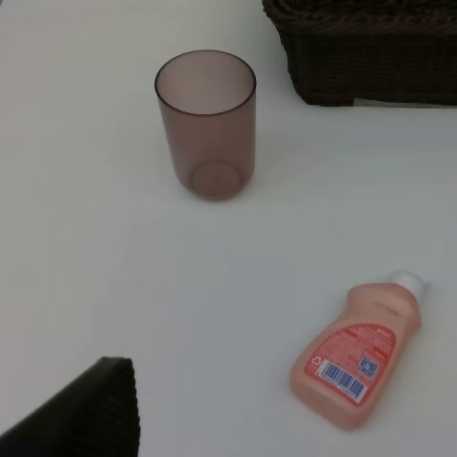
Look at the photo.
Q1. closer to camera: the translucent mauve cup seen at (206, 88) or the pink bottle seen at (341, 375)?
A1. The nearer one is the pink bottle.

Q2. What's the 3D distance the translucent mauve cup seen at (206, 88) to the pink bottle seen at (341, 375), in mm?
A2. Roughly 234 millimeters in a straight line.

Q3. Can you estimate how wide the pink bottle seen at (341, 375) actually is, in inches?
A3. Best guess: 1.9 inches.

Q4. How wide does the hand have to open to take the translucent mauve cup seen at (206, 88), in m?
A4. roughly 0.063 meters

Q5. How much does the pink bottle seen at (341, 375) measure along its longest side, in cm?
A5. It's 11.4 centimeters long.

